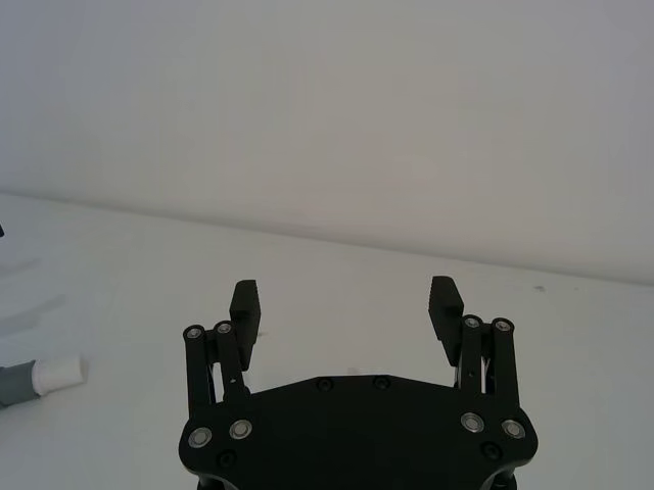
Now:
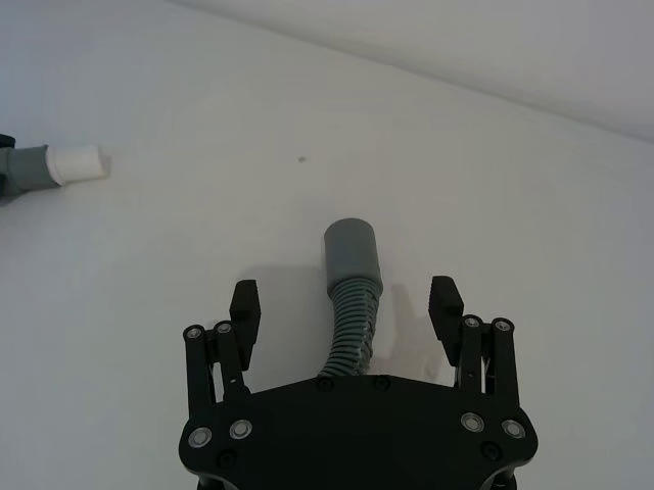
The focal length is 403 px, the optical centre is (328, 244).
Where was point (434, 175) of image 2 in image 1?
[364, 337]
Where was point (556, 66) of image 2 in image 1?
[440, 238]
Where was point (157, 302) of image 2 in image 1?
out of view
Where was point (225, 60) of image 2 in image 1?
[183, 263]
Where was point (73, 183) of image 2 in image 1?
[52, 392]
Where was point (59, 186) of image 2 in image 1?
[40, 396]
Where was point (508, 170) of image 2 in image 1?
[420, 325]
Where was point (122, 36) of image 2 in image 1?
[92, 251]
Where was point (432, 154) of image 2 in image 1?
[360, 320]
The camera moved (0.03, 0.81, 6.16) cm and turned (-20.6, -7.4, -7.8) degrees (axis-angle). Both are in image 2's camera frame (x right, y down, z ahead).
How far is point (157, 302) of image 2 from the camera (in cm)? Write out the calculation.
Match in image 1: out of view, so can't triangulate
Depth by eye: about 18.9 cm
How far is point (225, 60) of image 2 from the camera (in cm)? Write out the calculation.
Match in image 1: (183, 263)
Lens distortion: small
Without the rotation = (183, 263) rotated by (20.6, 7.4, 7.8) degrees = (242, 99)
Parallax in y = 99 - 60 = 39 px
Pixels from centre = 99 - 244 = -145 px
Depth = (focal length * move down - pixels from centre * move ahead) / parallax = (403 * 0.81 - (-145) * 6.16) / 39 = (326.43 - (-893.2)) / 39 = 1219.63 / 39 = 31.3 cm
